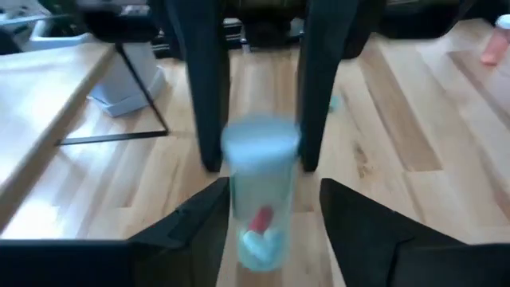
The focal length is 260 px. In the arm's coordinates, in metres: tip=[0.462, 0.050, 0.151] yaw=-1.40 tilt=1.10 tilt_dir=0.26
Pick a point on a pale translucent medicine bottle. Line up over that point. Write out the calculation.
Pale translucent medicine bottle: pixel (259, 215)
Going straight down, the gripper lands at: (280, 190)
Offset right in the picture ≈ -0.008 m
Offset up in the picture ≈ -0.012 m
Picture right, in the arm's axes = (cos(yaw), sin(yaw)) = (cos(-1.40), sin(-1.40)) = (0.170, -0.985)
Picture up, in the arm's axes = (-sin(yaw), cos(yaw)) = (0.985, 0.170)
Move = offset right * picture right + offset up * picture up = -0.008 * (0.170, -0.985) + (-0.012) * (0.985, 0.170) = (-0.013, 0.006) m
Target = tip + move = (0.462, 0.050) + (-0.013, 0.006) = (0.449, 0.056) m
Distance to move = sqrt((-0.013)^2 + 0.006^2) = 0.014 m
Lined up already (within 0.02 m)? 0.014 < 0.02, so yes
